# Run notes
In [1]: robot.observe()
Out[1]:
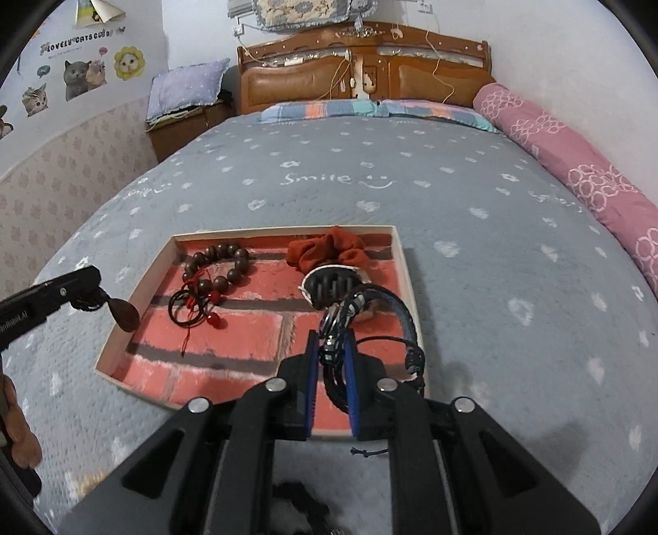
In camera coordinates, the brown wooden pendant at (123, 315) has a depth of 14.8 cm.
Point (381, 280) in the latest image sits 28.7 cm from the camera.
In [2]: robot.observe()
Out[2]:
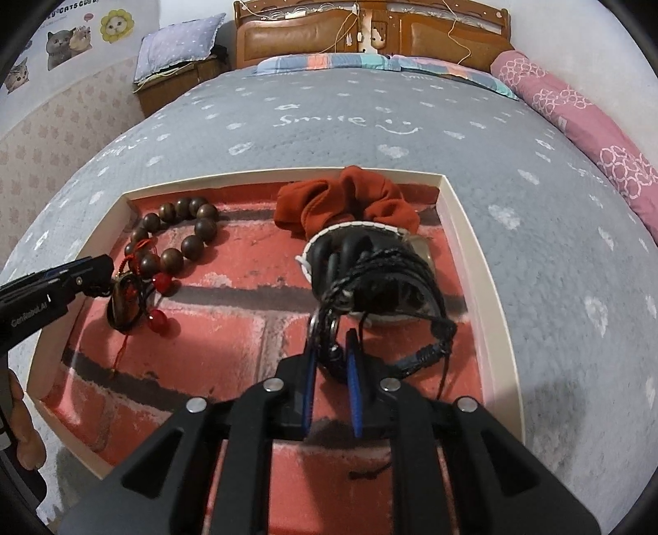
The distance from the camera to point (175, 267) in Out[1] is 33.1 cm.
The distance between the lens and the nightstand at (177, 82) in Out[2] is 104.7 cm.
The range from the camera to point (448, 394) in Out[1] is 18.6 cm.
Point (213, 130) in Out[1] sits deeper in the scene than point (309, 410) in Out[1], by 110.4 cm.
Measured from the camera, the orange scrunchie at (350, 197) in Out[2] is 15.9 cm away.
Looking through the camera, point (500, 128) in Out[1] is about 94.6 cm away.
